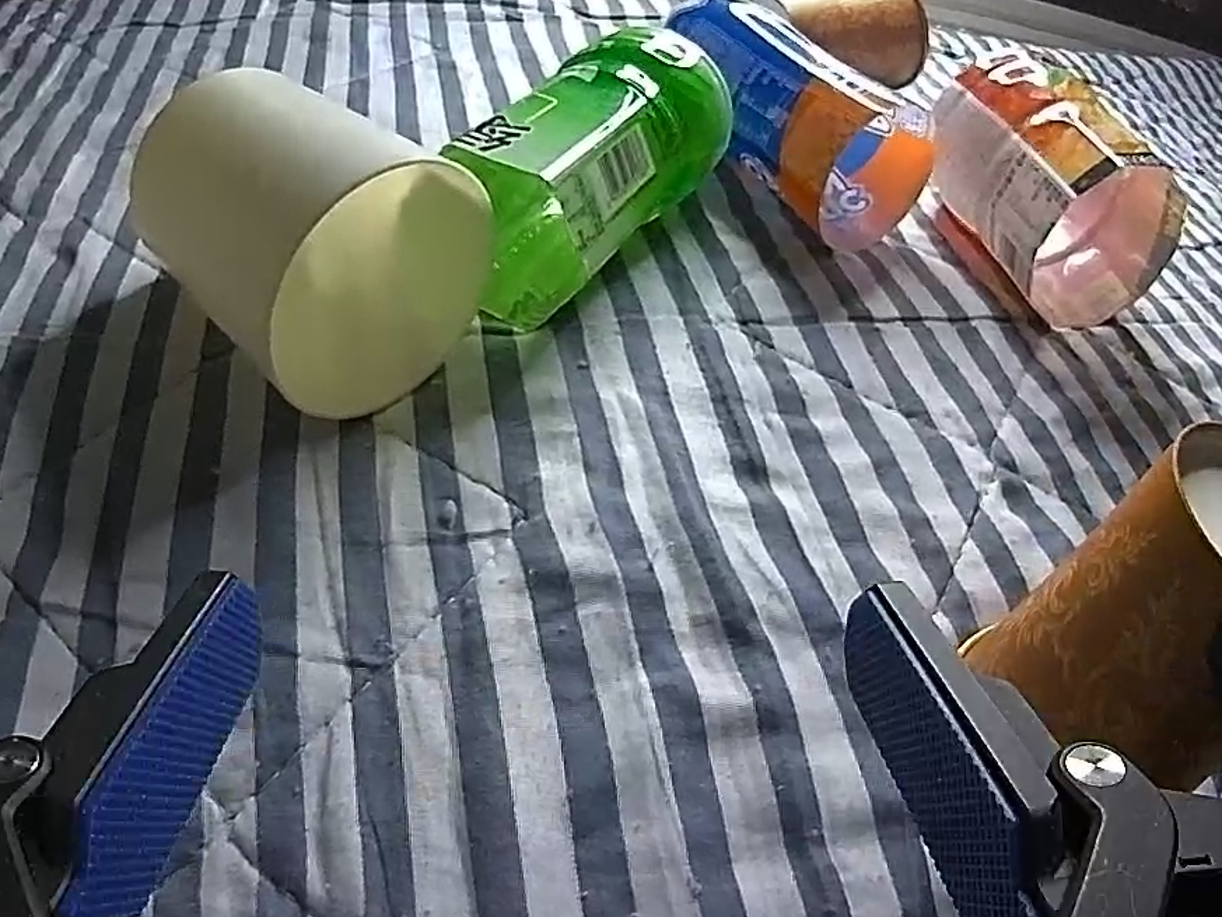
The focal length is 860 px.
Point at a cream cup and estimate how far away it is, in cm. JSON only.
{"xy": [314, 245], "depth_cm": 18.8}
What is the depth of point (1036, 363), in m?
0.28
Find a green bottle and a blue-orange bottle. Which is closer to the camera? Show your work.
Green bottle: at (594, 189), depth ≈ 24.4 cm
Blue-orange bottle: at (818, 133), depth ≈ 29.4 cm
Compare the depths: 24.4 < 29.4
Closer: green bottle
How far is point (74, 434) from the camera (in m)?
0.21
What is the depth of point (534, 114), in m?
0.26
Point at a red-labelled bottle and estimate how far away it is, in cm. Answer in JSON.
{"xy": [1056, 189], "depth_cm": 26.6}
